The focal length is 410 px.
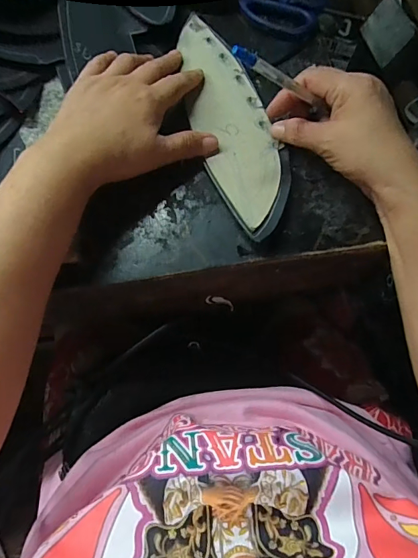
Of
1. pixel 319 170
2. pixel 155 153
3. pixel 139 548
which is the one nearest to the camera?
pixel 139 548

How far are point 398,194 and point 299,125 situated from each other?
9.2cm

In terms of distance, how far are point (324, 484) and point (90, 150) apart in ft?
0.848

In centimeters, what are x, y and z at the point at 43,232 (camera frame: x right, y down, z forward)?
(-10.2, -2.9, 25.1)

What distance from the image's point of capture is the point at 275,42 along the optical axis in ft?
1.303

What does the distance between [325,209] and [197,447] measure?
20.3 centimetres

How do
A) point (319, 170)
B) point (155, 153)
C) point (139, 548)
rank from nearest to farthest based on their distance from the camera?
point (139, 548)
point (155, 153)
point (319, 170)

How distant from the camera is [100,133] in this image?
0.924ft

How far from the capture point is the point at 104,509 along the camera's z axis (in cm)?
23.1

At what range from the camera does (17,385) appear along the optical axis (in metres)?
0.251

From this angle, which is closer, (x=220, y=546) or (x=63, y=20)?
(x=220, y=546)

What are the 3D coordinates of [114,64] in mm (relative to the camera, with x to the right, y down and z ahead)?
(-76, -173, 330)

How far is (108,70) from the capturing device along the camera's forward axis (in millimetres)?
323

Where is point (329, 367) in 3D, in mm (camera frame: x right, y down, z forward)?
(141, 104, 477)

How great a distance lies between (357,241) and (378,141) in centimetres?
7.4

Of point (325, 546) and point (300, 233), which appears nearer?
point (325, 546)

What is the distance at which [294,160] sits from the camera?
0.343 metres

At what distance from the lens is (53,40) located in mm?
346

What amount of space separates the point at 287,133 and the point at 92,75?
0.528 feet

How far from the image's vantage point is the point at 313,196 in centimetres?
33.3

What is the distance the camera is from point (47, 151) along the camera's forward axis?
26.7 centimetres

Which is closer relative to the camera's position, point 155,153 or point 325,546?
point 325,546

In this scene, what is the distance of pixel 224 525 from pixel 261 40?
0.411 metres
